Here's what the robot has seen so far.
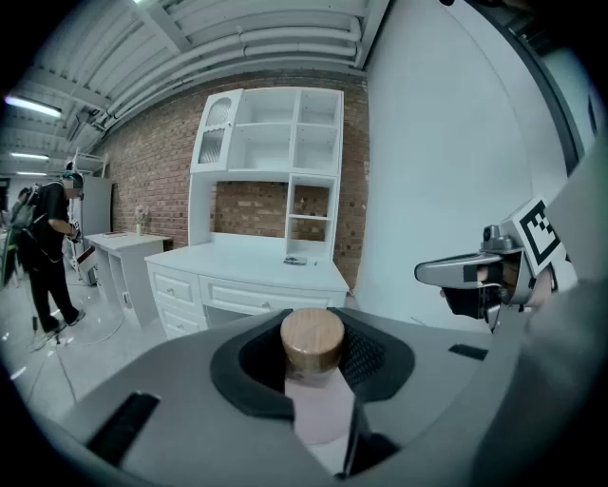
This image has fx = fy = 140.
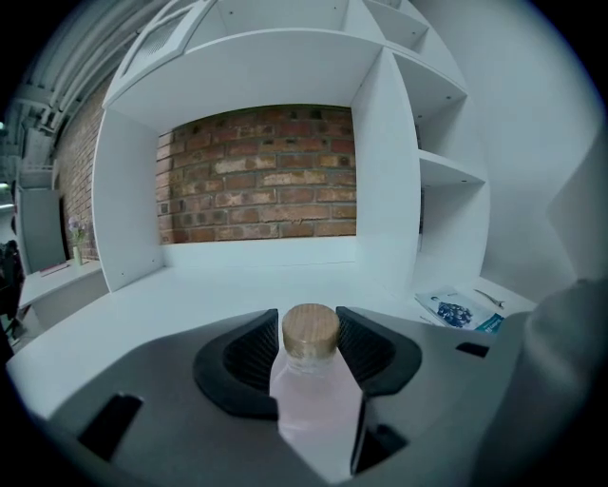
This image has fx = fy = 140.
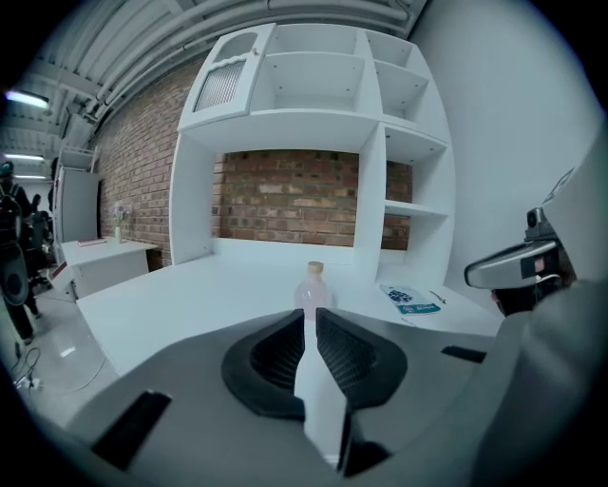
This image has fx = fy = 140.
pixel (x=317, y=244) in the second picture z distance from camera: 41 centimetres
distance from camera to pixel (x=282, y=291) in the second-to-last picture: 27 centimetres
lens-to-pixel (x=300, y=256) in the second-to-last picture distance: 41 centimetres
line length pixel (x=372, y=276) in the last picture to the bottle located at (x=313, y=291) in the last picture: 23 centimetres
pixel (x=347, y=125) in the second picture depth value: 42 centimetres
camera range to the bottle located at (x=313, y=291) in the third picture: 26 centimetres
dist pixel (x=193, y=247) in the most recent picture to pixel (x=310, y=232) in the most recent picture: 54 centimetres
